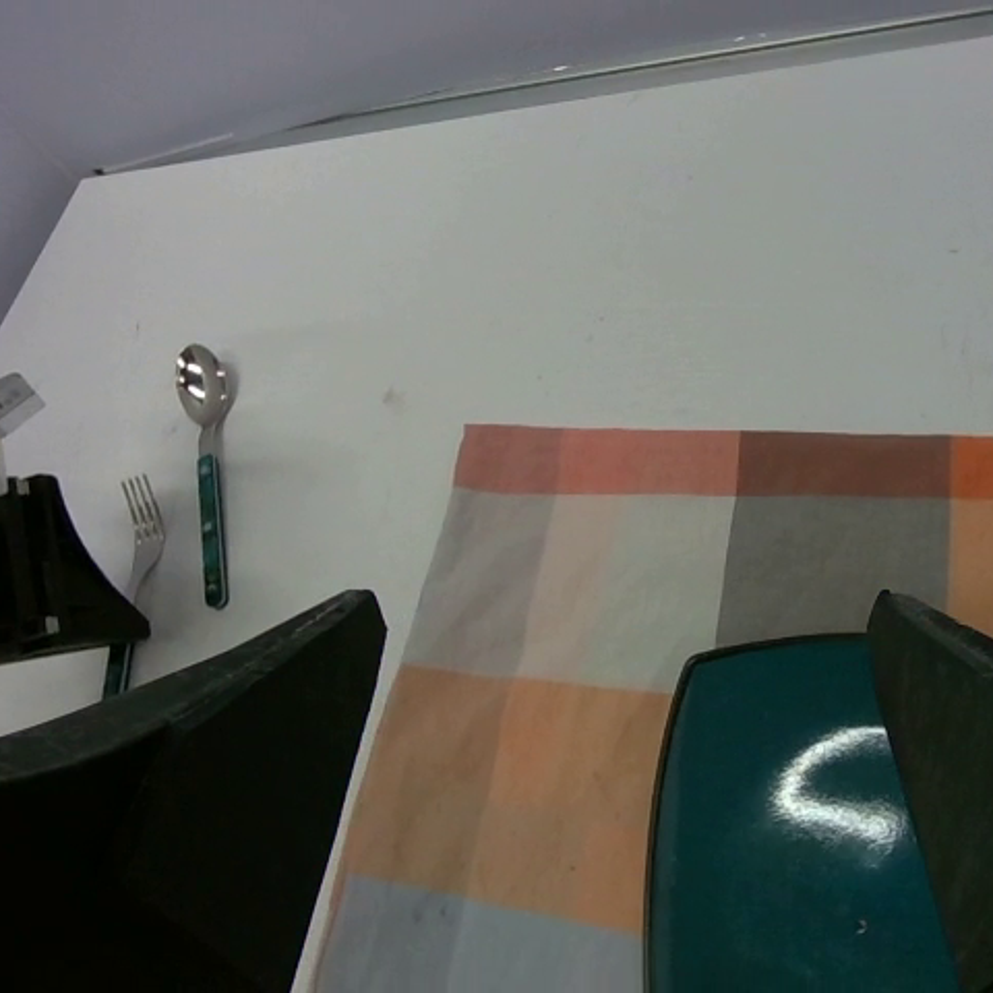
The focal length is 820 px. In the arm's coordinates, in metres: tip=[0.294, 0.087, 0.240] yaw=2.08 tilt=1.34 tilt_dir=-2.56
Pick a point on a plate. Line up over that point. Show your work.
Plate: at (791, 849)
Where the gripper would land: (803, 774)
Offset right in the image: about -0.008 m
Offset up in the image: about -0.028 m
Image right, in the arm's axes = (cos(yaw), sin(yaw)) = (cos(2.08), sin(2.08)) = (-0.487, 0.873)
Image up, in the arm's axes = (-sin(yaw), cos(yaw)) = (-0.873, -0.487)
Move = offset right * image right + offset up * image up = -0.008 * (-0.487, 0.873) + (-0.028) * (-0.873, -0.487) = (0.028, 0.007) m
New position = tip + move = (0.294, 0.087) + (0.028, 0.007) = (0.322, 0.094) m
Distance to move = sqrt(0.028^2 + 0.007^2) = 0.029 m
Lined up before moving (within 0.02 m)? 0.029 >= 0.02, so no
